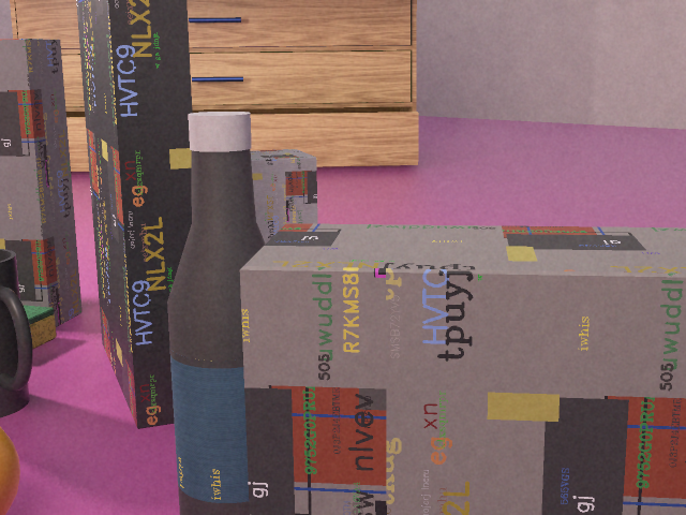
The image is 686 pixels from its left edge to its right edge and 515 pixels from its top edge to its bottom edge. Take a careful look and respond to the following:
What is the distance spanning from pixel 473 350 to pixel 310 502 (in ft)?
0.19

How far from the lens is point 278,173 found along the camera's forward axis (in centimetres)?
75.6

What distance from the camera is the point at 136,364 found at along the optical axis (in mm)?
644

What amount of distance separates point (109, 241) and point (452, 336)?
526mm

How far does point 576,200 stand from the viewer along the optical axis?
1580 millimetres

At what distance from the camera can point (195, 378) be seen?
0.45m

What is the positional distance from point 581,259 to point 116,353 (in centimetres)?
56.8

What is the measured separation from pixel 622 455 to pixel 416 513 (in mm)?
54

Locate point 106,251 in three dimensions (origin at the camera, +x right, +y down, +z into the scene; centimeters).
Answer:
(-18.8, -0.5, 73.6)

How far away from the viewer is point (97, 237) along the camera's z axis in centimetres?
79.9

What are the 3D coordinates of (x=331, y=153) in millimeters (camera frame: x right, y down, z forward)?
(-24, -220, 1965)

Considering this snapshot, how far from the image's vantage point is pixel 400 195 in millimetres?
1650

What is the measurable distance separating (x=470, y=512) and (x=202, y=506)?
0.859 feet

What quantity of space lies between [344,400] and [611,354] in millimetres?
66

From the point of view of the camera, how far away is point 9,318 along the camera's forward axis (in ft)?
2.21

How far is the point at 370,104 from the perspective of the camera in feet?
6.89

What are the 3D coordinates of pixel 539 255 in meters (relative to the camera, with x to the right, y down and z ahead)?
(0.050, 0.000, 0.235)

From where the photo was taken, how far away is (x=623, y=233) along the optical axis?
261 millimetres

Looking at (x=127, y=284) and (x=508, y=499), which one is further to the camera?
(x=127, y=284)
